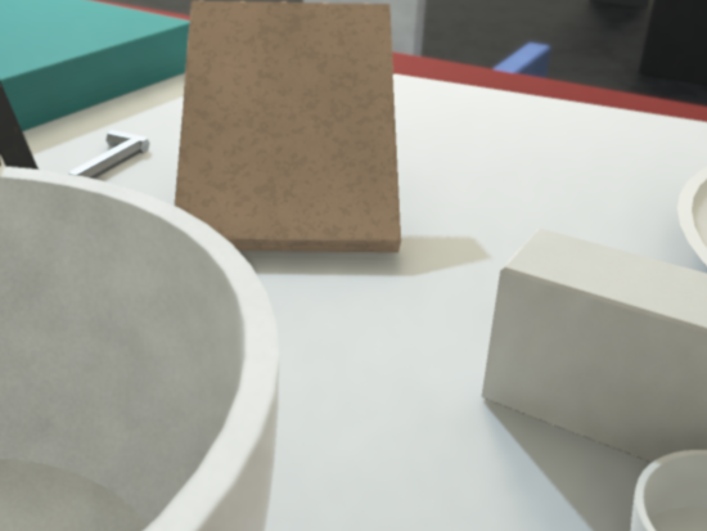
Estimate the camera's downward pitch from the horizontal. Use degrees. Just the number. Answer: 30
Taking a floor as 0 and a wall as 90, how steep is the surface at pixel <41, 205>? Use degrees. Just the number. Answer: 89
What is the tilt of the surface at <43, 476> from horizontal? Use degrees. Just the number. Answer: 0
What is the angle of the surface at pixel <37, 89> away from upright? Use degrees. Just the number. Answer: 0
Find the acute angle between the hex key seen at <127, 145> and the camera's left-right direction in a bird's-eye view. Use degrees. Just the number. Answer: 66
